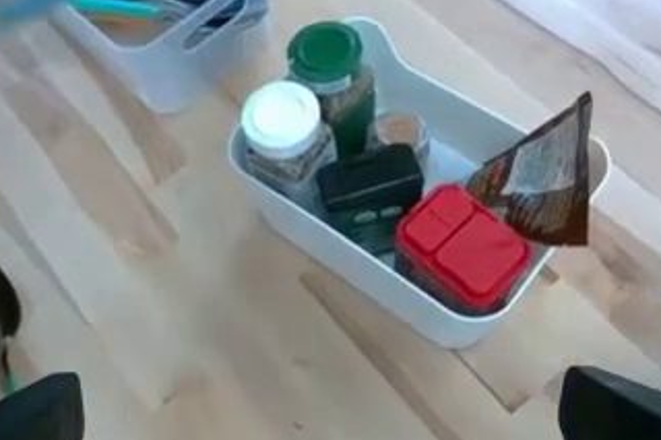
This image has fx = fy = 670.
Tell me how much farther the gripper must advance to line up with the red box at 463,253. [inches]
About 9.7 inches.

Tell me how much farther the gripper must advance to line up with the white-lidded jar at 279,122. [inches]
About 11.3 inches.

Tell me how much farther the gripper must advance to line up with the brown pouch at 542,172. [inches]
About 11.0 inches.

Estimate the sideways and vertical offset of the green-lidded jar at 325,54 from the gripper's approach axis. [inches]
0.7 inches to the right and 1.9 inches up.

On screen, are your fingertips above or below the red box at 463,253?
Below.

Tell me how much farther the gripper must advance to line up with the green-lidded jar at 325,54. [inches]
About 12.4 inches.

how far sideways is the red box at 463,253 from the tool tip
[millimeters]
89 millimeters to the right.

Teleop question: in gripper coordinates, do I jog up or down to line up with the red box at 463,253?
Down.

